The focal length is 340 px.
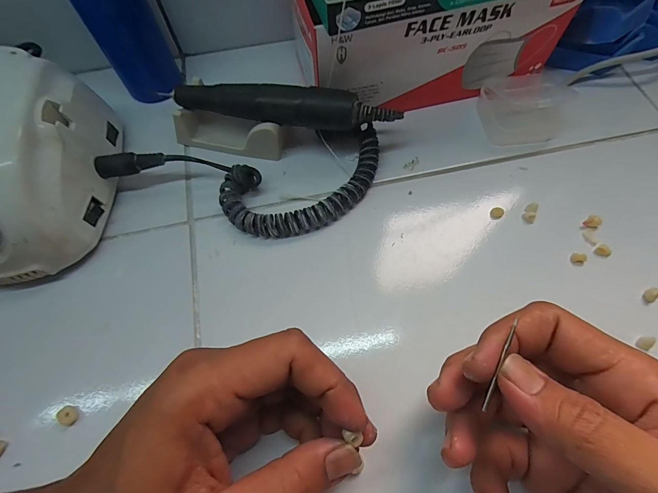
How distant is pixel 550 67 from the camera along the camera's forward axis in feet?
1.019

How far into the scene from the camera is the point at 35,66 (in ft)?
0.720

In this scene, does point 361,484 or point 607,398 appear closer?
point 607,398

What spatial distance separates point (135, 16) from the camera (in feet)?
0.871

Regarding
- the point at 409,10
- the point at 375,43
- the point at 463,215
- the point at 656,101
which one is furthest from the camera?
the point at 463,215

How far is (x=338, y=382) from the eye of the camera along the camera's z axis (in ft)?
0.493

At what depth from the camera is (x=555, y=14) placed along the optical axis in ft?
0.815

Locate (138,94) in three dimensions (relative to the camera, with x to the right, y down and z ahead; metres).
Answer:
(-0.172, -0.137, 0.307)

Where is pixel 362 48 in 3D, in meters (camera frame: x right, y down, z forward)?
(0.023, -0.136, 0.234)

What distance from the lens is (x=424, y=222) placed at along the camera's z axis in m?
0.764

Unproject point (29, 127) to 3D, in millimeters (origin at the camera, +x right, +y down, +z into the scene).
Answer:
(-179, -71, 204)

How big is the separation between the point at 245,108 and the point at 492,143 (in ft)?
0.658

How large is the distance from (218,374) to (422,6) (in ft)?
0.776

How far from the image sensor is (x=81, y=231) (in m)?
0.227

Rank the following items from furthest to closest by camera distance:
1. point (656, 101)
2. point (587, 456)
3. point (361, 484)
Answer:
point (656, 101)
point (361, 484)
point (587, 456)

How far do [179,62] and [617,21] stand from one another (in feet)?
1.244

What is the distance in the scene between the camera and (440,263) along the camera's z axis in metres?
0.787

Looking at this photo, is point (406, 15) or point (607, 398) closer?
point (607, 398)

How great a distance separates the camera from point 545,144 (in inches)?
11.07

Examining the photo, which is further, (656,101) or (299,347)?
(656,101)

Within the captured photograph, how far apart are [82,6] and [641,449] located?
0.388 meters

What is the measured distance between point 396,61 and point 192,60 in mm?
206

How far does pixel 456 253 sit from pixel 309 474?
2.290ft
